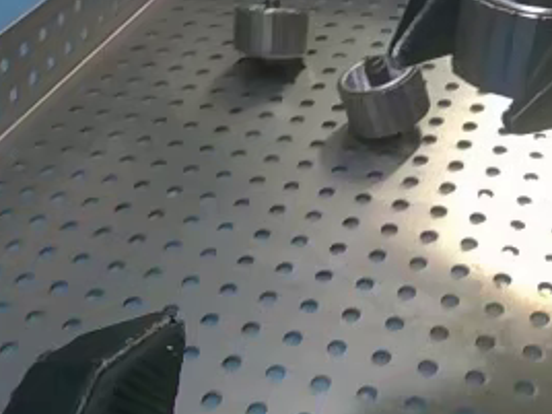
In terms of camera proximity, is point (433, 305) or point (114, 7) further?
point (114, 7)

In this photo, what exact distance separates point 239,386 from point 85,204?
0.115 meters

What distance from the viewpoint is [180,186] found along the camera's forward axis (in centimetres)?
32.2

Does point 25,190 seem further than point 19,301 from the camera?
Yes

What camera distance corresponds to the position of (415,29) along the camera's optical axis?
8.69 inches

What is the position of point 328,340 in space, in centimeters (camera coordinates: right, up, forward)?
(1.7, -4.3, 25.2)

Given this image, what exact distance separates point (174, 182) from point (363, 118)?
0.079 m

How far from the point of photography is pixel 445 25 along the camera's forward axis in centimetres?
22.2

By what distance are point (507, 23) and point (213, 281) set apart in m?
0.137

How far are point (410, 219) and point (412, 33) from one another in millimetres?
90

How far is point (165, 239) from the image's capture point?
298mm

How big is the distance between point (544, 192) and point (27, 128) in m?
0.222

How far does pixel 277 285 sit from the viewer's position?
274 mm

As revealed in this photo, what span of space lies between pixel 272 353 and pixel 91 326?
6.2cm

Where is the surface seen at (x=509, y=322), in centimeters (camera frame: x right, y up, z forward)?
(7.4, -3.7, 25.0)

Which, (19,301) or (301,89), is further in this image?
(301,89)

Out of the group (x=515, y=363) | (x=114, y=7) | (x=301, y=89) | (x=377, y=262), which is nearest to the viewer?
(x=515, y=363)

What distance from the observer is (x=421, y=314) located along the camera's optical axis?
257mm

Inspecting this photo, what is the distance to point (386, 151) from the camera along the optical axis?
1.078ft

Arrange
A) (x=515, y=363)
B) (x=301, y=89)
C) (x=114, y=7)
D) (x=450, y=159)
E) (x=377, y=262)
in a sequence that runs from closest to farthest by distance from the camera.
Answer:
(x=515, y=363)
(x=377, y=262)
(x=450, y=159)
(x=301, y=89)
(x=114, y=7)

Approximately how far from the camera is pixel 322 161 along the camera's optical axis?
0.326m

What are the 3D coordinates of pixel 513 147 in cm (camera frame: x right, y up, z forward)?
(9.6, 2.4, 32.1)

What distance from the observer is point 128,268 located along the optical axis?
0.288 metres
